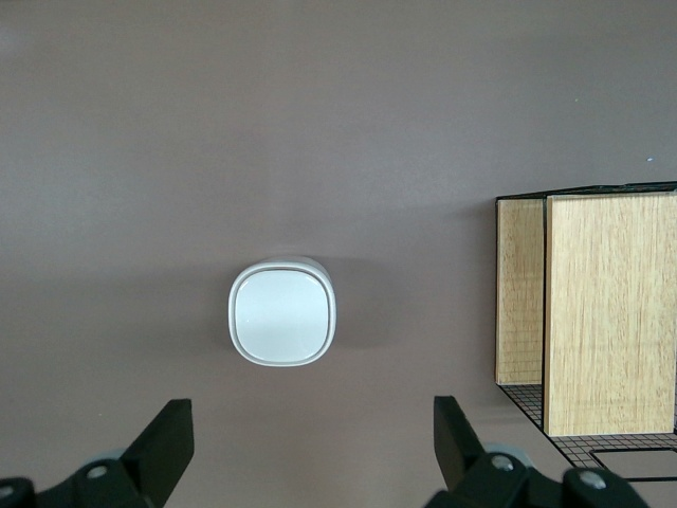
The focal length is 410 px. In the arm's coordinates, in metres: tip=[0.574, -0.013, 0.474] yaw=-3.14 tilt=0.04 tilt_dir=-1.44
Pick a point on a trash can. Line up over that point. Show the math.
Trash can: at (281, 312)
Going straight down, the gripper lands at: (340, 261)
Offset right in the image ≈ -0.070 m
Offset up in the image ≈ -0.048 m
Image right, in the arm's axes = (cos(yaw), sin(yaw)) = (cos(-3.14), sin(-3.14)) = (-1.000, -0.002)
Image up, in the arm's axes = (-sin(yaw), cos(yaw)) = (0.002, -1.000)
Move = offset right * image right + offset up * image up = -0.070 * (-1.000, -0.002) + (-0.048) * (0.002, -1.000) = (0.070, 0.048) m
Goal = tip + move = (0.574, -0.013) + (0.070, 0.048) = (0.644, 0.035) m
Distance to move = sqrt(0.070^2 + 0.048^2) = 0.085 m
Lined up before the move (within 0.02 m)? 0.085 >= 0.02, so no
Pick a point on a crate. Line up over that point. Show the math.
Crate: at (592, 307)
Going straight down, the gripper lands at: (340, 261)
Offset right in the image ≈ 0.299 m
Offset up in the image ≈ -0.043 m
Image right, in the arm's axes = (cos(yaw), sin(yaw)) = (cos(-3.14), sin(-3.14)) = (-1.000, -0.002)
Image up, in the arm's axes = (-sin(yaw), cos(yaw)) = (0.002, -1.000)
Move = offset right * image right + offset up * image up = 0.299 * (-1.000, -0.002) + (-0.043) * (0.002, -1.000) = (-0.299, 0.042) m
Goal = tip + move = (0.574, -0.013) + (-0.299, 0.042) = (0.275, 0.029) m
Distance to move = sqrt((-0.299)^2 + 0.042^2) = 0.302 m
Lined up before the move (within 0.02 m)? 0.302 >= 0.02, so no
